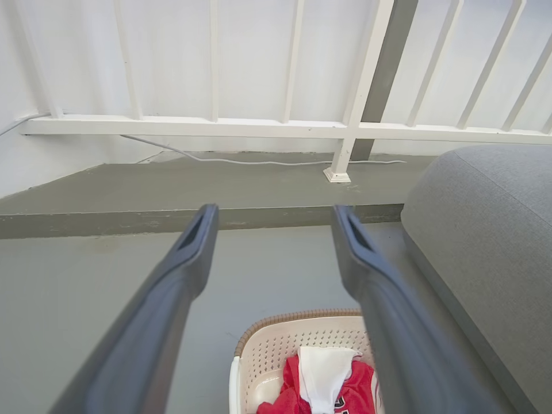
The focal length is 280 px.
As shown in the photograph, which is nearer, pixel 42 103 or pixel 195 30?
pixel 42 103

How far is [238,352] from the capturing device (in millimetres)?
389

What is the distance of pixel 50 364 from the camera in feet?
1.522

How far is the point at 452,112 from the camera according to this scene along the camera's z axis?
1092 millimetres

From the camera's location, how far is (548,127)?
0.961 metres

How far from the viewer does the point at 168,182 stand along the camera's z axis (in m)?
0.790

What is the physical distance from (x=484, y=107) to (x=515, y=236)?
0.901 m

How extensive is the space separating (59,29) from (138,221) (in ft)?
1.569

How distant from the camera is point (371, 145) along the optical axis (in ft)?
3.467

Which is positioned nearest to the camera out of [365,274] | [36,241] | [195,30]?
[365,274]

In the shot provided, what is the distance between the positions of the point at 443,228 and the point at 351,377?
337 millimetres

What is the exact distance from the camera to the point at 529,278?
1.379ft

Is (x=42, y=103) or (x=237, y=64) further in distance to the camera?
(x=237, y=64)

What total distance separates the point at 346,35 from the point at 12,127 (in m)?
0.943

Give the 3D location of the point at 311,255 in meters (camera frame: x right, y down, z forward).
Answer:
(0.092, 0.125, 0.739)

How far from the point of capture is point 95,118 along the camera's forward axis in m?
0.651

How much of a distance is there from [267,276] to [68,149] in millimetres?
636

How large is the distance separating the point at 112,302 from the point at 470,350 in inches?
28.91

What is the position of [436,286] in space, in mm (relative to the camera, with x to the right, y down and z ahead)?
(346, 170, 619)

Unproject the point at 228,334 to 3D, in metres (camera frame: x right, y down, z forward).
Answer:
(-0.094, 0.250, 0.554)

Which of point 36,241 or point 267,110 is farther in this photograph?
point 267,110

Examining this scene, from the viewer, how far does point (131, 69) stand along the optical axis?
0.598 meters

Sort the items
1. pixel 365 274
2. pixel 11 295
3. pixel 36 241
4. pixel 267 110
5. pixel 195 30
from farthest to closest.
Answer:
pixel 267 110 → pixel 195 30 → pixel 36 241 → pixel 11 295 → pixel 365 274
